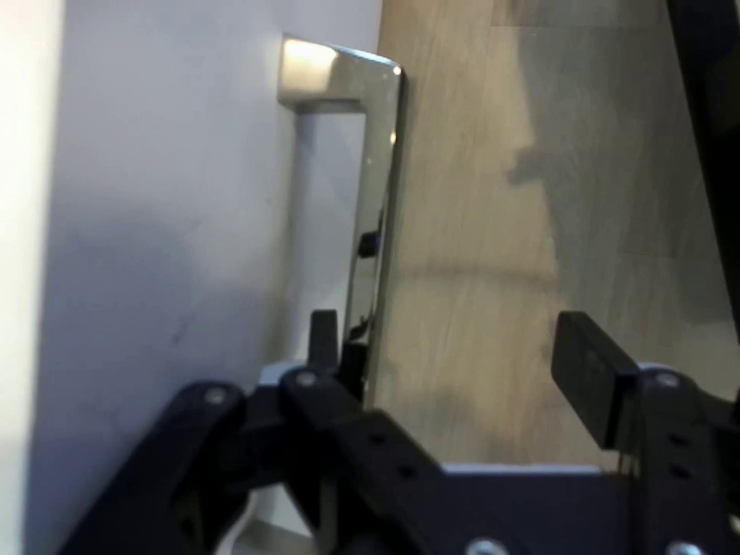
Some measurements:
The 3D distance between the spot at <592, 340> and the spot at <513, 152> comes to 0.798 m.
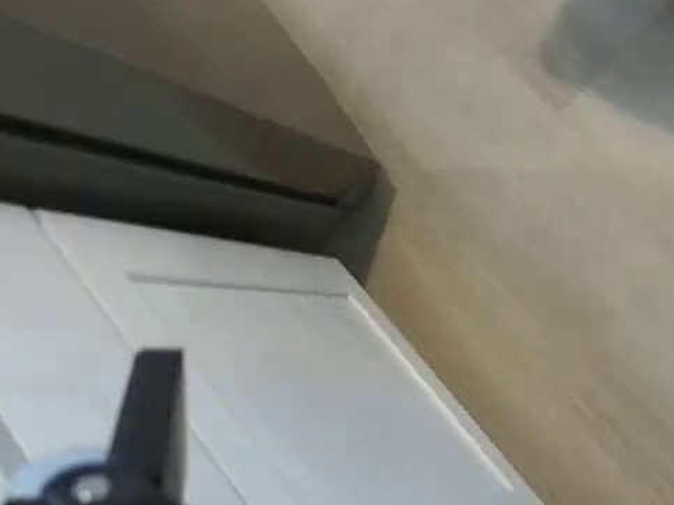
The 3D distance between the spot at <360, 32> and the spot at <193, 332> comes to 0.735 m.
